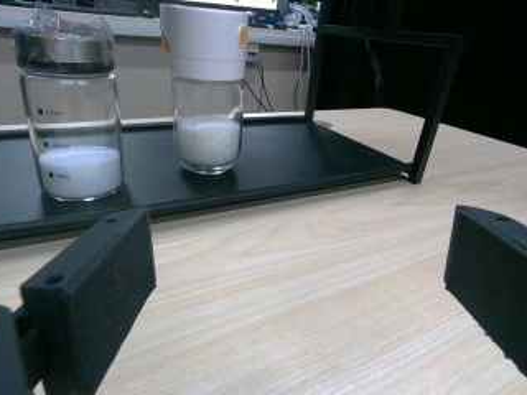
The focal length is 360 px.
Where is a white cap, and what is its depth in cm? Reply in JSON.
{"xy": [205, 32], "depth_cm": 25.1}
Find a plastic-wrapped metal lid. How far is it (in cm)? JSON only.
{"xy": [61, 46], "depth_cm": 20.6}
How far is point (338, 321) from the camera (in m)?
0.182
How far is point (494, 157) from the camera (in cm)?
48.1
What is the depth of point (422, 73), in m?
1.328
